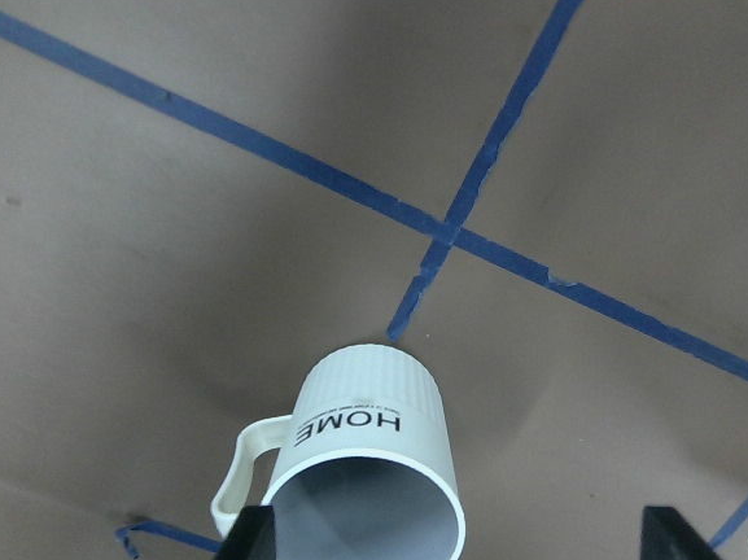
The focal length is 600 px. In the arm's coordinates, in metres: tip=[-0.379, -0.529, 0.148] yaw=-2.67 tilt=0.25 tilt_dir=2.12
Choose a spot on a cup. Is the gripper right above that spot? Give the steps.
Cup: pixel (367, 451)
Going straight down, the gripper lands at: (425, 307)
Offset right in the picture ~ -0.027 m
Offset up in the picture ~ -0.021 m
Picture right, in the arm's axes = (cos(yaw), sin(yaw)) = (cos(-2.67), sin(-2.67)) = (-0.891, -0.454)
Picture up, in the arm's axes = (-sin(yaw), cos(yaw)) = (0.454, -0.891)
Move = offset right * picture right + offset up * picture up = -0.027 * (-0.891, -0.454) + (-0.021) * (0.454, -0.891) = (0.015, 0.031) m
Goal = tip + move = (-0.379, -0.529) + (0.015, 0.031) = (-0.364, -0.498) m
Distance to move = sqrt(0.015**2 + 0.031**2) = 0.034 m
Lined up (within 0.02 m)? 0.034 >= 0.02, so no
